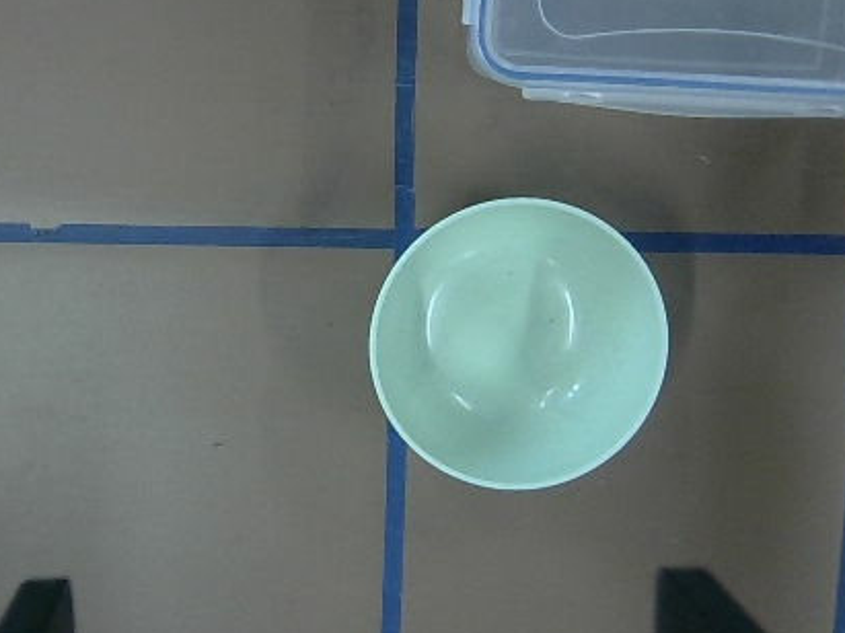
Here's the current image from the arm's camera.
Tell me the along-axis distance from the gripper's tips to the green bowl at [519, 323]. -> Moving straight along its axis, the tool tip reaches the level of the green bowl at [519, 323] after 31.7 cm.
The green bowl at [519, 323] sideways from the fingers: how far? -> The left/right displacement of the green bowl at [519, 323] relative to the tool tip is 10.2 cm to the right.
